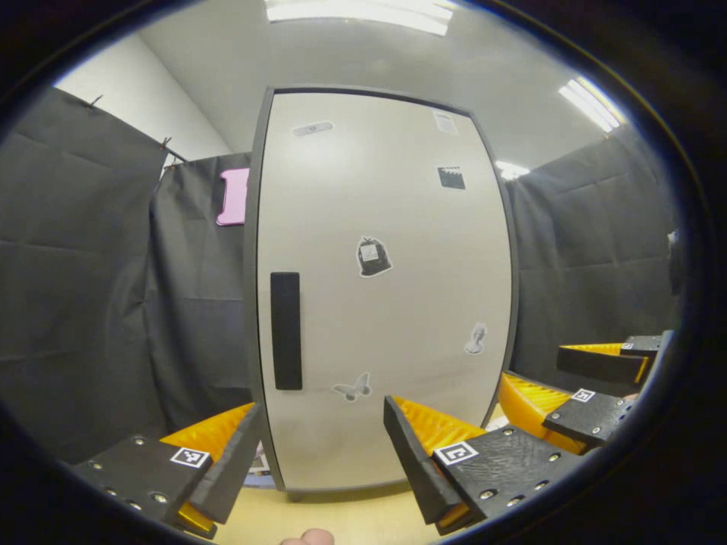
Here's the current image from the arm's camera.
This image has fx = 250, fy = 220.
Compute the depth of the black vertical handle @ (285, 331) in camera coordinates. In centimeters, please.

26.2cm or so.

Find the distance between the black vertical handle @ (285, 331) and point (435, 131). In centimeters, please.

Estimated: 42.6cm.

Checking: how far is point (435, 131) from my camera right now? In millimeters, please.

Roughly 341mm from the viewpoint.

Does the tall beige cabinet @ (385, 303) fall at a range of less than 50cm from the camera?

yes

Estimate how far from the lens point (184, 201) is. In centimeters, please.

Roughly 86.5cm.

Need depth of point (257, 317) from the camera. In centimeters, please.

It's roughly 26.5cm from the lens.

